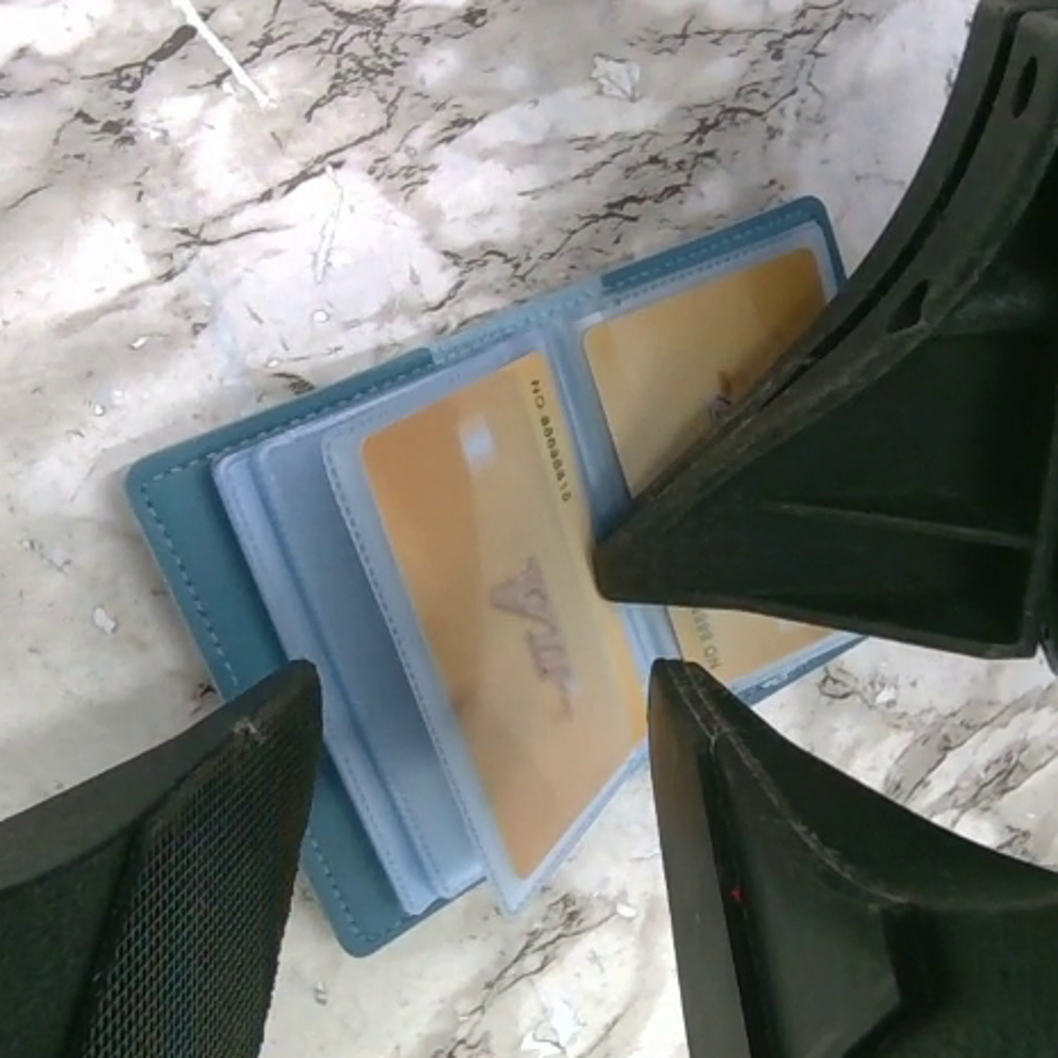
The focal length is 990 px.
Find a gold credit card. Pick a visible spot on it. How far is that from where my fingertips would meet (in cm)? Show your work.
Where the fingertips would meet: at (483, 681), depth ≈ 14.9 cm
Gold credit card: at (472, 465), depth ≈ 18.0 cm
Ahead = object depth - fingertip depth = 18.0 - 14.9 = 3.1 cm
Right of the fingertips ≈ -0.4 cm
Down from the fingertips ≈ -3.5 cm
Straight-line distance = √(ahead² + right² + down²) = √(3.1² + (-0.4)² + (-3.5)²) = 4.7 cm
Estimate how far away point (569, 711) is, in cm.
19.6
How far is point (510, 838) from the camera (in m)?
0.189
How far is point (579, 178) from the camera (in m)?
0.197
